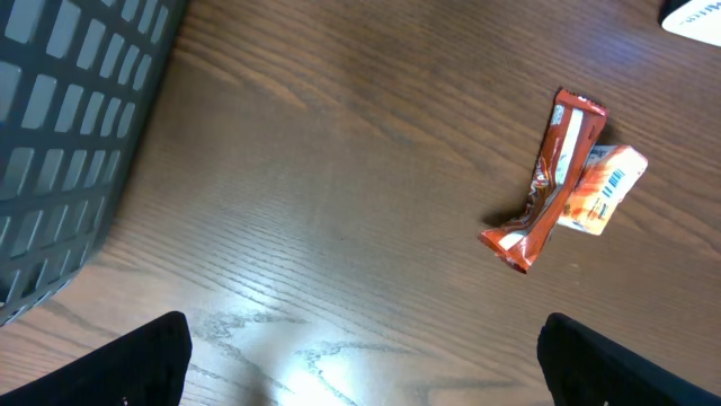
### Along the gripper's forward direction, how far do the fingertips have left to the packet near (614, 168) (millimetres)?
roughly 208 mm

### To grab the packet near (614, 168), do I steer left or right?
right

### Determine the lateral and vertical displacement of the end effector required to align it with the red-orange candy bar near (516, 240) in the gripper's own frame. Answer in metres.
0.132 m to the right and 0.093 m down

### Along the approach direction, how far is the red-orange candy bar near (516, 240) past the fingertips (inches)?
roughly 7.7 in

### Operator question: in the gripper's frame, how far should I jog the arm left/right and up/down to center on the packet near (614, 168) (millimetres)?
205 mm to the right and 32 mm down

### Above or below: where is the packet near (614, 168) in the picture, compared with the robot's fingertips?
above

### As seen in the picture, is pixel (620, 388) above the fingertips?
no

